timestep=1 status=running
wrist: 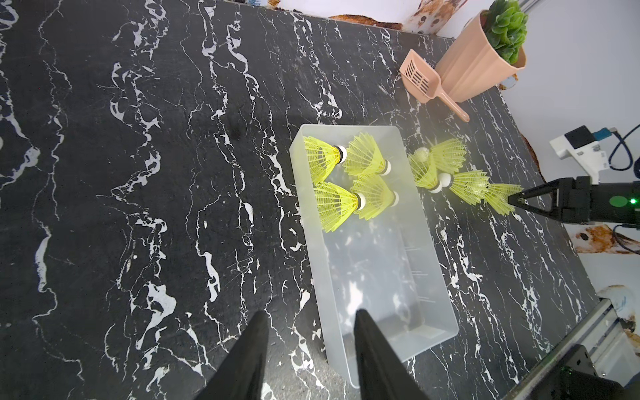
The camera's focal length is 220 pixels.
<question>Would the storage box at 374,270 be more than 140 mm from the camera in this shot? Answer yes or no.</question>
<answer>Yes.</answer>
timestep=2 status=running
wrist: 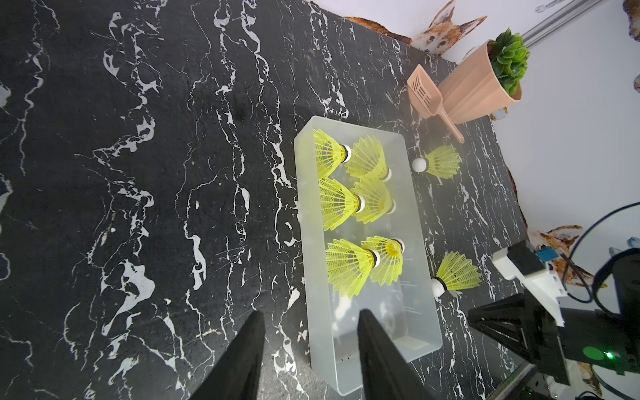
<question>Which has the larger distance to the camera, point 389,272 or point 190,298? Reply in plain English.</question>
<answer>Point 389,272 is further away.</answer>
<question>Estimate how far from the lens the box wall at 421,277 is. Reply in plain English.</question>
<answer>It's 325 mm away.</answer>
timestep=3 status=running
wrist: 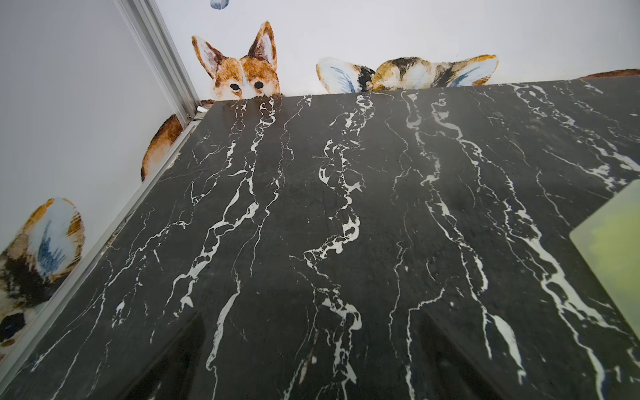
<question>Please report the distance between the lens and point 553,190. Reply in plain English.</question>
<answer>214 mm, roughly.</answer>
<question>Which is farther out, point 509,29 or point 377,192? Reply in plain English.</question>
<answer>Point 509,29, by depth.</answer>
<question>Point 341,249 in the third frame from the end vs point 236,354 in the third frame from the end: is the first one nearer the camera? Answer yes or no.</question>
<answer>No.</answer>
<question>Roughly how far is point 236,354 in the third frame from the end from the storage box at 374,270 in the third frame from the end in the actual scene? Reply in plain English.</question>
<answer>My estimate is 296 mm.</answer>
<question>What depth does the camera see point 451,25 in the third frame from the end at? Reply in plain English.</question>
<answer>Roughly 617 mm.</answer>
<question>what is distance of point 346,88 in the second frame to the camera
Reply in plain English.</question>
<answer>It's 404 mm away.</answer>
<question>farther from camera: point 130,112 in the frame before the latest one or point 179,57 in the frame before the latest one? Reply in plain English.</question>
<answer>Point 179,57 in the frame before the latest one is the more distant one.</answer>
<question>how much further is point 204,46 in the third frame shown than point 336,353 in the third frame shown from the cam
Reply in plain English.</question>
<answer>Close to 232 mm.</answer>
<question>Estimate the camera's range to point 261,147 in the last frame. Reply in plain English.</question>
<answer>308 mm, roughly.</answer>
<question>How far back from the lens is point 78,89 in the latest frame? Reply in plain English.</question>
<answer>The depth is 271 mm.</answer>
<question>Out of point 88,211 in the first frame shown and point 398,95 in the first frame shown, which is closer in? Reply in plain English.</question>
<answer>Point 88,211 in the first frame shown, I think.</answer>
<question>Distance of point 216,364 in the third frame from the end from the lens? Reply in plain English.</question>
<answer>238 mm from the camera.</answer>
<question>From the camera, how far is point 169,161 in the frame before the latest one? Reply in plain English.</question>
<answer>I'd estimate 244 mm.</answer>
